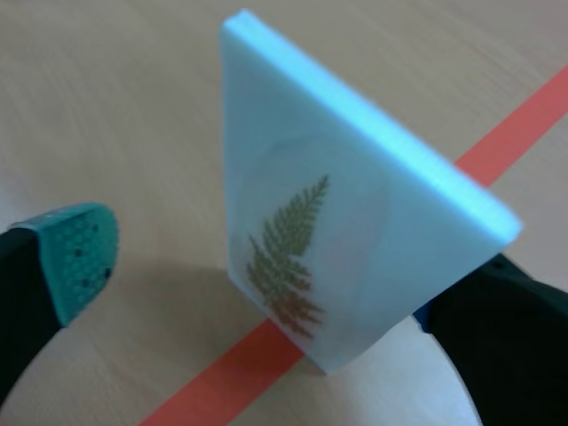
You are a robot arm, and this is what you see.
Depth ordering question: point 26,229 in front of point 273,316 relative to the camera?
yes
is point 371,37 behind point 40,331 depth-wise
yes
Distance from camera: which is greater, point 360,78 or point 112,249?
point 360,78
